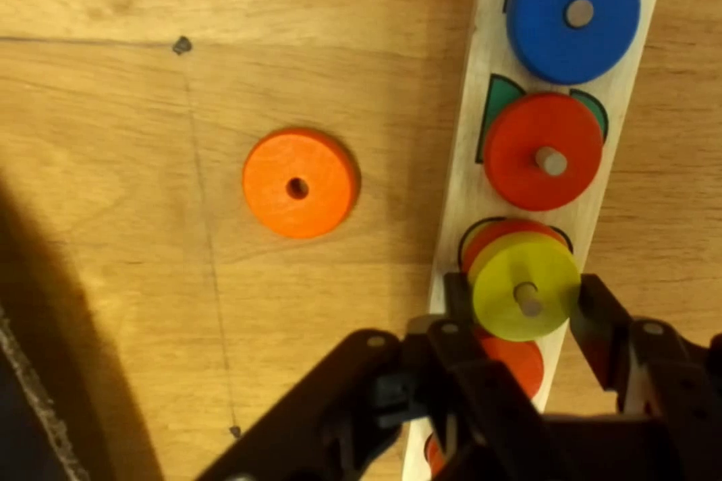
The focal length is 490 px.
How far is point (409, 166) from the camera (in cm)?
17.7
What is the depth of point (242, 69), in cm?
16.1
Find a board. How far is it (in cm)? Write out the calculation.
Location: (498, 78)
Edges: (453, 140), (611, 165)
Apparent size = sqrt((611 - 453)**2 + (165 - 140)**2) = 160 px
Real size ~ 5.2 cm
Distance = focal length * real size / apparent size = 490 * 5.2 / 160 = 15.9 cm
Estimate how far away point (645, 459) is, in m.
0.086
